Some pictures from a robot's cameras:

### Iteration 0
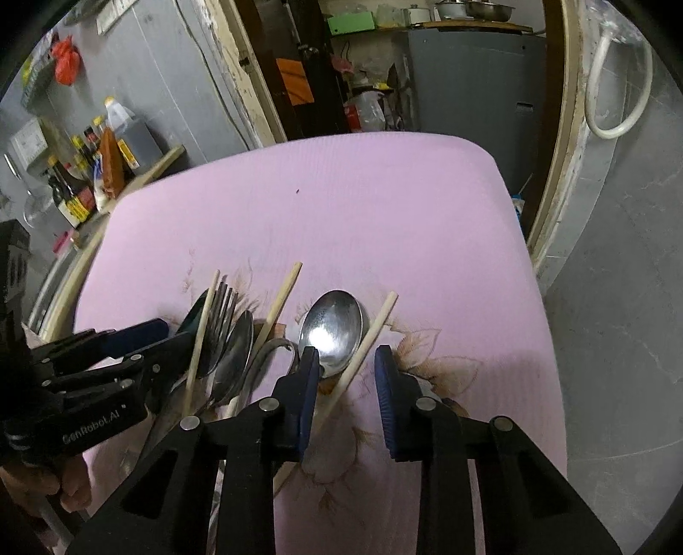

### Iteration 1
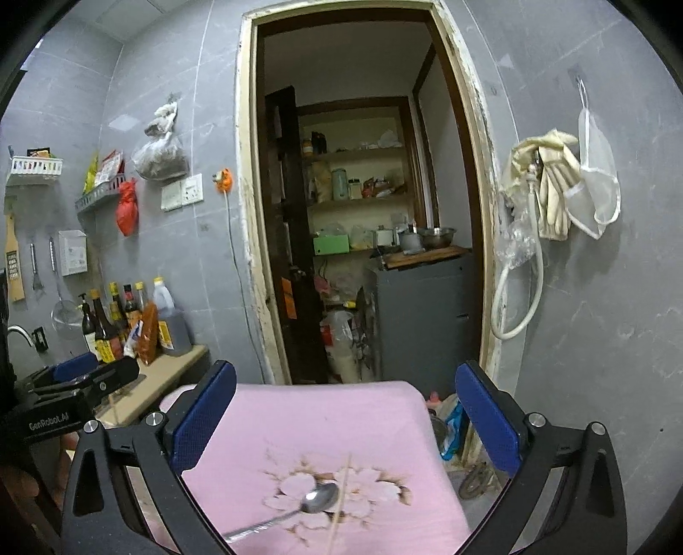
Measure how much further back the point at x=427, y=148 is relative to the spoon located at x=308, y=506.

Looks like 1348 mm.

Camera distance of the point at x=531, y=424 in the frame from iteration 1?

It's roughly 60 mm from the lens.

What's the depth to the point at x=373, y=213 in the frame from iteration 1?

That's 2013 mm.

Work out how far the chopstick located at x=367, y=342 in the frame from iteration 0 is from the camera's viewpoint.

Maybe 126 mm.

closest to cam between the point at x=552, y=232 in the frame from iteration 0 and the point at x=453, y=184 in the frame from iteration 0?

The point at x=453, y=184 in the frame from iteration 0, I think.

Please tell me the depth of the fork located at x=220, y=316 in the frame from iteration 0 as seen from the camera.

The depth is 152 mm.

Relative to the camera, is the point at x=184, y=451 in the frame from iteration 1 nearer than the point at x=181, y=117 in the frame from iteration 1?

Yes

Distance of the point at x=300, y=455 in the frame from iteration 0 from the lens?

Looks like 65 mm.

